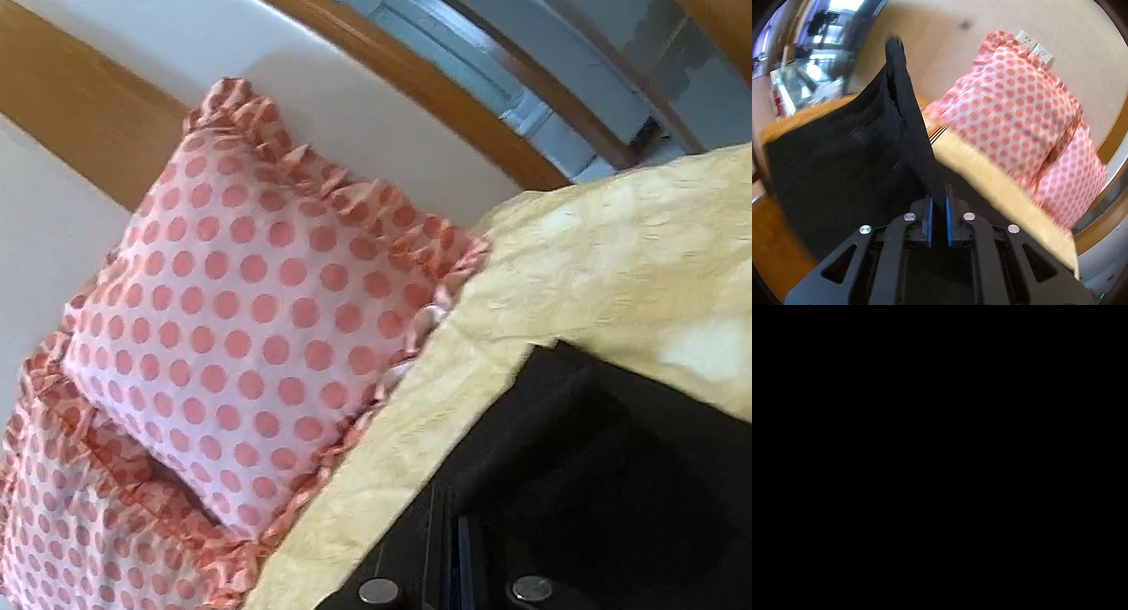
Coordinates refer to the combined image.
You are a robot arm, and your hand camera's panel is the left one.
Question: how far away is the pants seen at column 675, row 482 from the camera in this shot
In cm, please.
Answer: 12.1 cm

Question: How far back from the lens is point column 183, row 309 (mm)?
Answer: 507 mm

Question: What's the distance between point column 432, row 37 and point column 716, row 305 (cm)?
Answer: 248.9 cm

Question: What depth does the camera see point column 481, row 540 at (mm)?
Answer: 89 mm

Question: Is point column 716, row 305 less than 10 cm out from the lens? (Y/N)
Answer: N

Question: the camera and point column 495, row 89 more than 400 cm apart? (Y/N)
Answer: N

